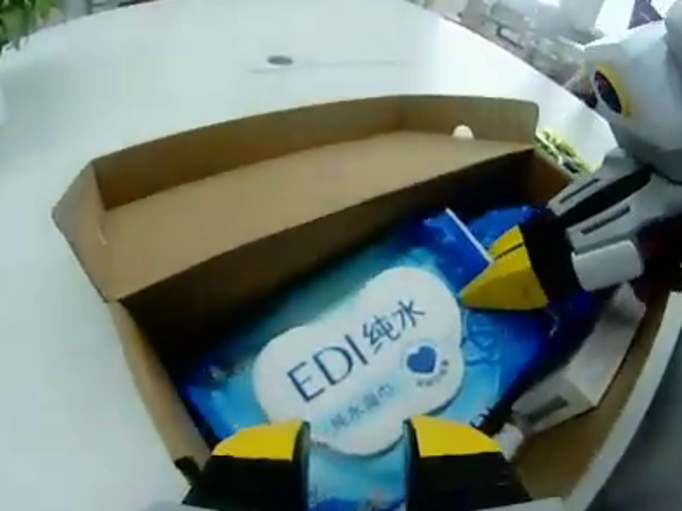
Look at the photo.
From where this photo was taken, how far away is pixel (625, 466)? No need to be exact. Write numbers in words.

seven inches

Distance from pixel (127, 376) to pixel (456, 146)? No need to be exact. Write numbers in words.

eleven inches

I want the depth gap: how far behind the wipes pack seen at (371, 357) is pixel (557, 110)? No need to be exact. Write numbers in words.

seventeen inches

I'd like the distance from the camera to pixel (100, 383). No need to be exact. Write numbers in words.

seven inches

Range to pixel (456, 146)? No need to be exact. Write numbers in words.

ten inches

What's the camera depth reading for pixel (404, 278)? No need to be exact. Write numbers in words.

eight inches

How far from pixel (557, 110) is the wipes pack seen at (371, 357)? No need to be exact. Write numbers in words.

twenty-seven inches

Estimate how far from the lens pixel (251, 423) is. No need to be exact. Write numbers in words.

six inches

